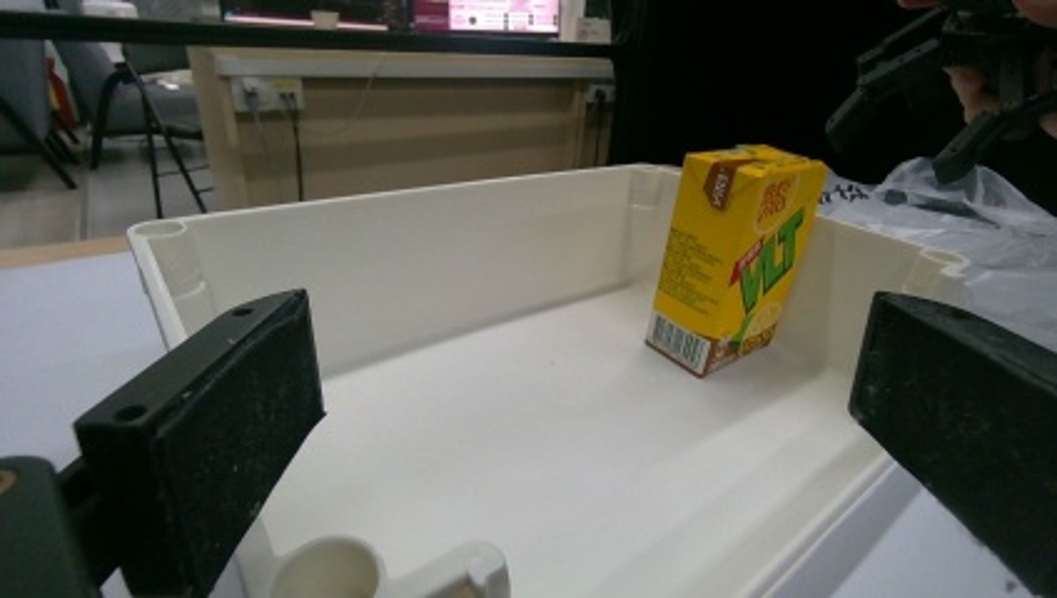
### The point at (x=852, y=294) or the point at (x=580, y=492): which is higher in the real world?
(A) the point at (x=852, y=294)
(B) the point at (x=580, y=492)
A

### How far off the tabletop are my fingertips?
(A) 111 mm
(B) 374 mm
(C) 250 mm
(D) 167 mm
A

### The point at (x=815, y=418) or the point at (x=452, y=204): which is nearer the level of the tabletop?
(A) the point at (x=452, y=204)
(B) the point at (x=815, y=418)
B

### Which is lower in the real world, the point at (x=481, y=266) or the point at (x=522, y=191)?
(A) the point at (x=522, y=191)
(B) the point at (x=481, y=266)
B

